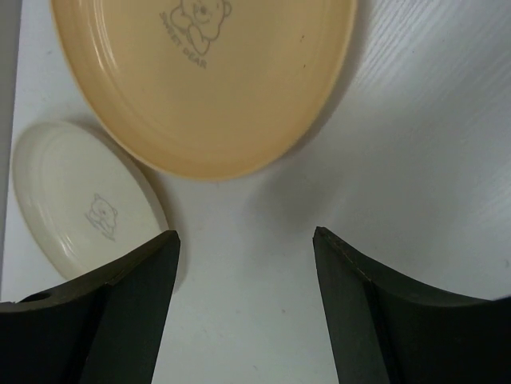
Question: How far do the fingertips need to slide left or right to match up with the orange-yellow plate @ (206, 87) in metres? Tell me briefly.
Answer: 0.027 m left or so.

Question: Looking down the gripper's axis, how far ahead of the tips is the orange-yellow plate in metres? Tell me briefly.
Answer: About 0.105 m along the axis.

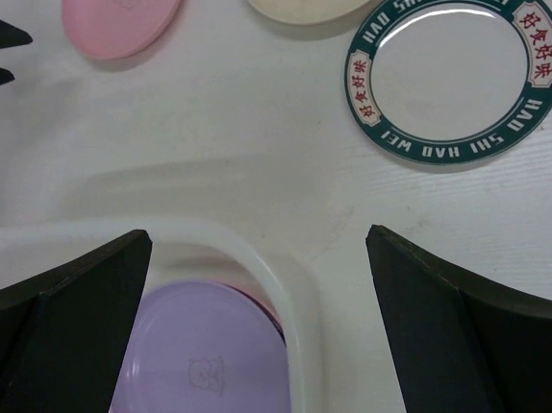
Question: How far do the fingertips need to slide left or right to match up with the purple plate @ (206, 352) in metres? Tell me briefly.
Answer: 0.061 m left or so.

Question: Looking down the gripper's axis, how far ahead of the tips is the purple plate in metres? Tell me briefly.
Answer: About 0.039 m along the axis.

